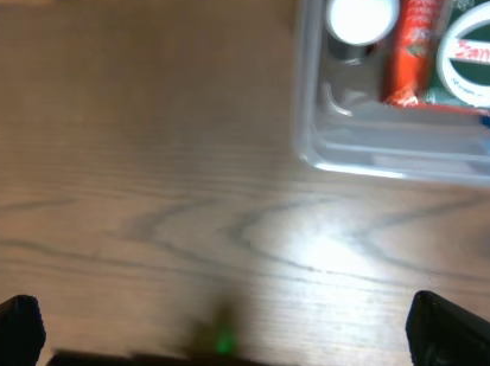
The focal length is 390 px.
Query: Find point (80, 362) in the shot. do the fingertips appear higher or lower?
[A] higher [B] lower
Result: [A]
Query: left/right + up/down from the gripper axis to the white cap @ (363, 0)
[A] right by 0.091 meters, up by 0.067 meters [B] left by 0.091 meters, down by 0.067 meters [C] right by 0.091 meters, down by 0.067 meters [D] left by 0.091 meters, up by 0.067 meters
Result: [A]
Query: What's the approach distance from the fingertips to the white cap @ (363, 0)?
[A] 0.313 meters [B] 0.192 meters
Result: [B]
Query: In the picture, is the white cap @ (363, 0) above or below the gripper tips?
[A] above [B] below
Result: [A]
